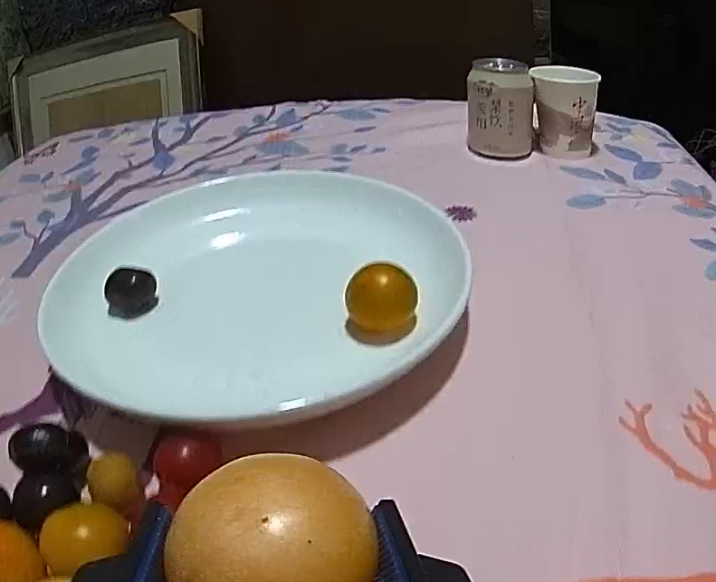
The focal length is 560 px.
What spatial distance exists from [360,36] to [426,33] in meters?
0.160

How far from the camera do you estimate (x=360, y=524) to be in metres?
0.103

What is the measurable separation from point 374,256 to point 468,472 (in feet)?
0.573

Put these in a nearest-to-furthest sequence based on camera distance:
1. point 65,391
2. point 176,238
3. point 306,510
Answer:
1. point 306,510
2. point 65,391
3. point 176,238

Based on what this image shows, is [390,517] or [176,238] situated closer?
[390,517]

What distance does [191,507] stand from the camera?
10.0 cm

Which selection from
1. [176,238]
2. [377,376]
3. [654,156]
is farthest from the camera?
[654,156]

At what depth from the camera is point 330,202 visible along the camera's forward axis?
0.410m

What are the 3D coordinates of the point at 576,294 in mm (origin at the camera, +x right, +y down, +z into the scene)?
(139, -1, 337)

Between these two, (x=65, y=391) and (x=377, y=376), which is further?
(x=65, y=391)

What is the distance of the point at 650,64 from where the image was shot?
1.082m

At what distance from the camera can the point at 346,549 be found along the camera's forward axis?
97 mm

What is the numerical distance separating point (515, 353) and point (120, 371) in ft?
0.710

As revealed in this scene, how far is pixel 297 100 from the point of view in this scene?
1377mm

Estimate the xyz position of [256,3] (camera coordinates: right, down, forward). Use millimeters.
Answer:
(-226, -740, 1269)

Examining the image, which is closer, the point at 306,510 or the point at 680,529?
the point at 306,510

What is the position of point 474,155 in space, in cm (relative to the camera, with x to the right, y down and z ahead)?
(11.7, -13.5, 53.5)

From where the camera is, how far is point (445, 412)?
26.3 cm

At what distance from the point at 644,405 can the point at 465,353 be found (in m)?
0.102

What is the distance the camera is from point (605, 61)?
3.644ft

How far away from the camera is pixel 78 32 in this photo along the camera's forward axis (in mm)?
1433

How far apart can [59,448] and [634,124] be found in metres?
0.662

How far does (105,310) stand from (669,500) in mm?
337
